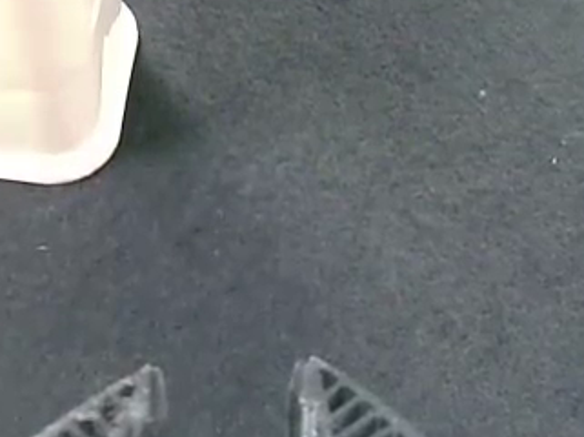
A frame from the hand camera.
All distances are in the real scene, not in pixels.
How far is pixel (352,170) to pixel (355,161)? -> about 0.003 meters
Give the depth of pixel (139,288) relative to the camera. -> about 0.203 meters
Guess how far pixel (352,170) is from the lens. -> about 0.226 meters
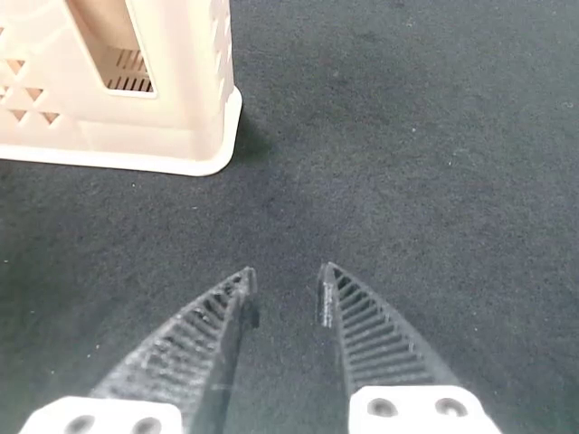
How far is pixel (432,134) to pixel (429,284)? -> about 0.096 meters
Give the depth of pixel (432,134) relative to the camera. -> about 0.252 meters
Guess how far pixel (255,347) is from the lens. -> about 0.196 meters
